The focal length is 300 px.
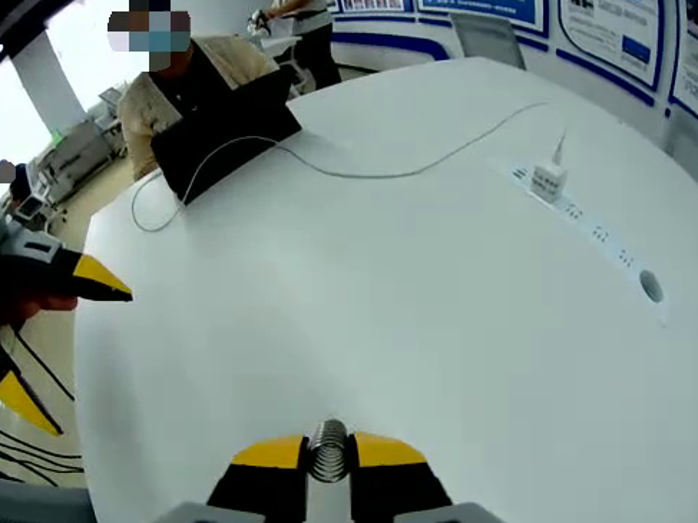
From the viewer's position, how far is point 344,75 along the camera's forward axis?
9.644 ft

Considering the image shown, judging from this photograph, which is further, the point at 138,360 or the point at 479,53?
the point at 479,53

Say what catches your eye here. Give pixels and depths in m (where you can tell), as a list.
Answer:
- table [295,282]: 0.264 m
- small spring [327,443]

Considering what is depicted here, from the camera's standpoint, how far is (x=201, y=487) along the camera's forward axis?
0.154 m

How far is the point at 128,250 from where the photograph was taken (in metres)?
0.351

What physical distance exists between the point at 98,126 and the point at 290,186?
4207mm

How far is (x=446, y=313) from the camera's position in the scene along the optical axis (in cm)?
22.5

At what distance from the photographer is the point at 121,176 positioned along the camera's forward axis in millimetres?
2519

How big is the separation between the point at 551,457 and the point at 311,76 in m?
2.486

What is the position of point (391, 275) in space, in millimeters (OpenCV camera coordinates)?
(37, 12, 255)

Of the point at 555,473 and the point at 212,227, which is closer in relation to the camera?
the point at 555,473

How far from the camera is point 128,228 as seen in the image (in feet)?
1.276

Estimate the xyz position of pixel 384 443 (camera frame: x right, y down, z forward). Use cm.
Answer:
(1.3, 6.1, 8.8)

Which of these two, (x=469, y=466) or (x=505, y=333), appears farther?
(x=505, y=333)

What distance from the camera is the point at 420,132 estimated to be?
16.23 inches

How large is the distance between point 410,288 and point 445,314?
0.036 metres

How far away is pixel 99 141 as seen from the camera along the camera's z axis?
272.6 cm

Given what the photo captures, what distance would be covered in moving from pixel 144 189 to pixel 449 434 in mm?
598
